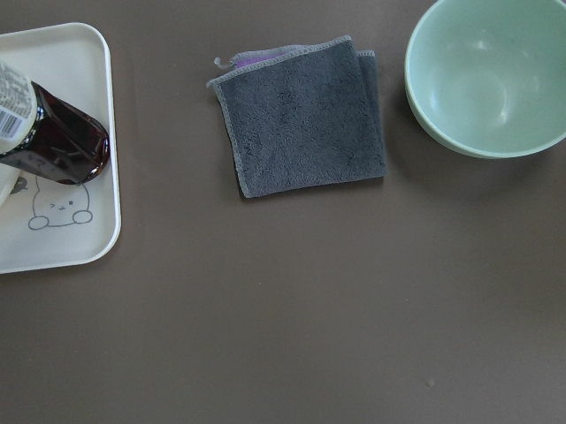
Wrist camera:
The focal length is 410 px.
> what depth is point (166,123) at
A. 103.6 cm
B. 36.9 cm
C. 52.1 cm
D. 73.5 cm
B
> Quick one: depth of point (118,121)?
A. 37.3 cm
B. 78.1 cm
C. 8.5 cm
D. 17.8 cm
A
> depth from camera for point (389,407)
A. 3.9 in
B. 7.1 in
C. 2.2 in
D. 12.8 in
D
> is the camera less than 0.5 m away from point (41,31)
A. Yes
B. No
A
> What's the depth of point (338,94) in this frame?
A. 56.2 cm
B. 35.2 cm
B
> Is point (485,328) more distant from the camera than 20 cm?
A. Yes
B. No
A
